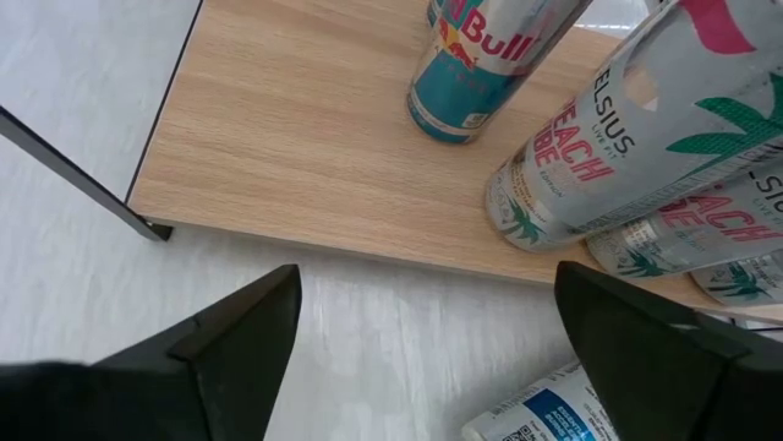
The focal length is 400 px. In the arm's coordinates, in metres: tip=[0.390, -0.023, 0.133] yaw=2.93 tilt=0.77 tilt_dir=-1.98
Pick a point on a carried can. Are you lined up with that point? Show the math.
Carried can: pixel (718, 227)
Where the gripper would land, going straight down: (363, 338)
Gap right in the image ~ 0.129 m
Gap up in the image ~ 0.034 m
Image right, in the arm's axes = (cos(yaw), sin(yaw)) = (cos(2.93), sin(2.93)) = (-0.978, 0.210)
Image up, in the arm's axes = (-sin(yaw), cos(yaw)) = (-0.210, -0.978)
Move = gap right * image right + gap up * image up = 0.129 * (-0.978, 0.210) + 0.034 * (-0.210, -0.978) = (-0.133, -0.006) m
New position = tip + move = (0.390, -0.023) + (-0.133, -0.006) = (0.257, -0.029) m
Length of the move = sqrt((-0.133)**2 + (-0.006)**2) = 0.133 m
Lined up (within 0.02 m)? 0.133 >= 0.02, so no
